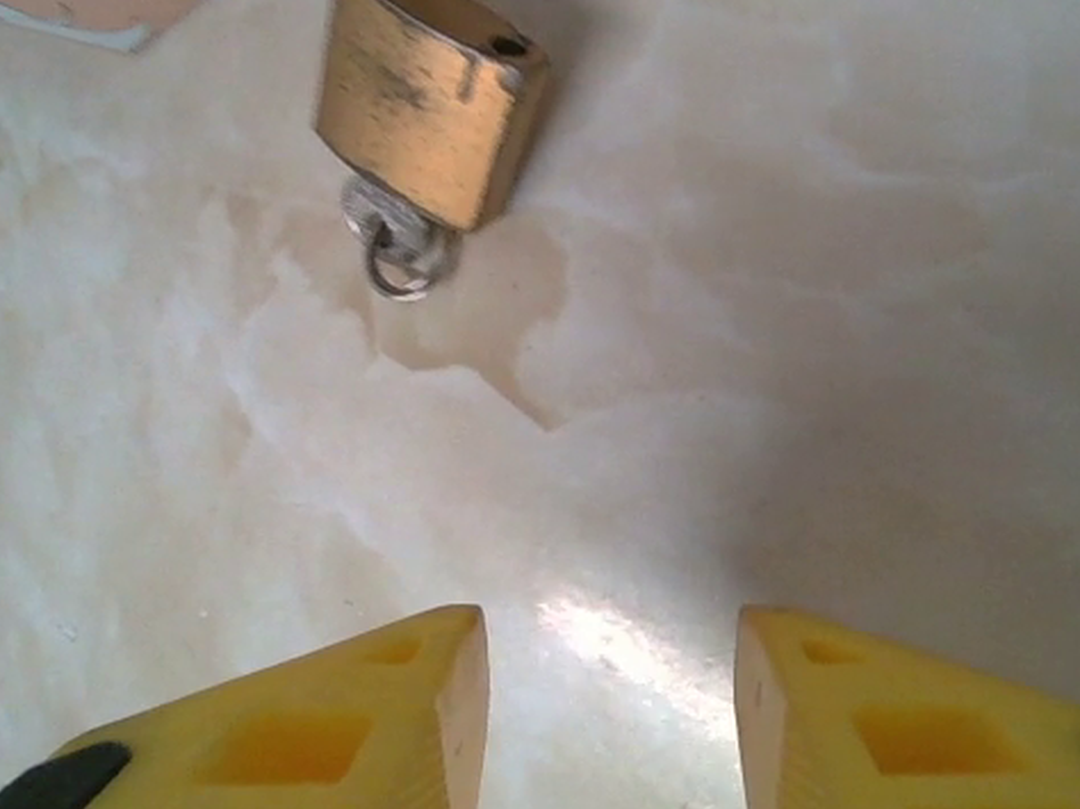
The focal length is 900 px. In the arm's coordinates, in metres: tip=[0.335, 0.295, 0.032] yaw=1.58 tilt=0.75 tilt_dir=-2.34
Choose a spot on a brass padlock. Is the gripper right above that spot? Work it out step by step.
Brass padlock: pixel (427, 94)
Where the gripper would land: (701, 606)
Error right in the picture ≈ -0.028 m
Error up in the picture ≈ 0.063 m
Picture right, in the arm's axes = (cos(yaw), sin(yaw)) = (cos(1.58), sin(1.58)) = (-0.009, 1.000)
Picture up, in the arm's axes = (-sin(yaw), cos(yaw)) = (-1.000, -0.009)
Move = error right × picture right + error up × picture up = -0.028 × (-0.009, 1.000) + 0.063 × (-1.000, -0.009) = (-0.063, -0.029) m
New position = tip + move = (0.335, 0.295) + (-0.063, -0.029) = (0.272, 0.266) m
Distance to move = √((-0.063)² + (-0.029)²) = 0.069 m
Lined up (within 0.02 m)? 0.069 ≥ 0.02, so no
